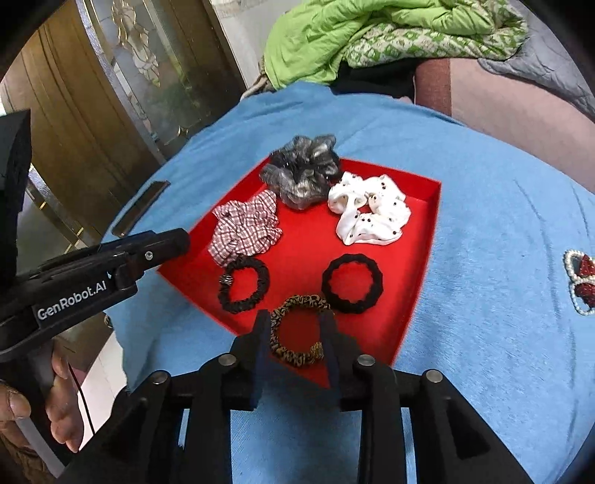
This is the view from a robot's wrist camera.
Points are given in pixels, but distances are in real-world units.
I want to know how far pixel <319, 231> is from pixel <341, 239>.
About 1.1 inches.
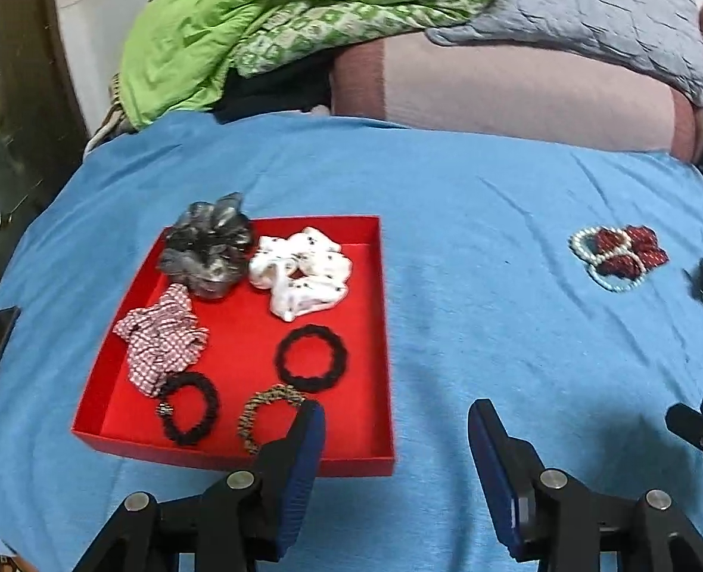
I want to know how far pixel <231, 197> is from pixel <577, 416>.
About 13.8 inches.
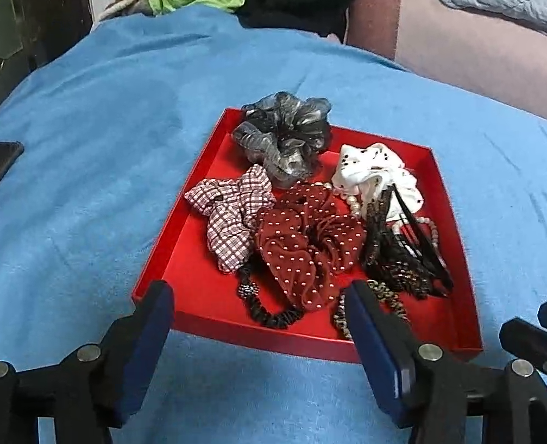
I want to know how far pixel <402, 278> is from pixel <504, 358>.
About 4.8 inches.
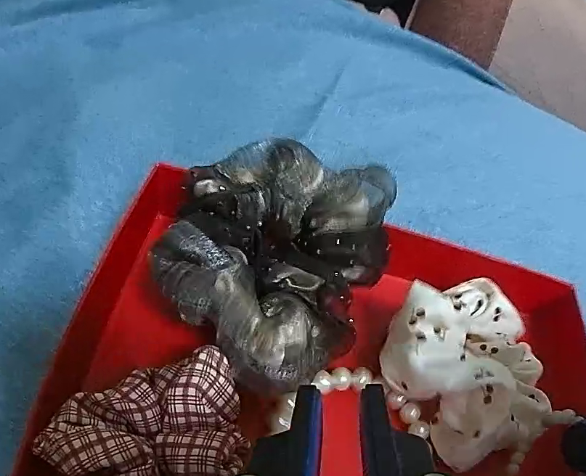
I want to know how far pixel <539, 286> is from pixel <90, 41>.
About 15.1 inches.
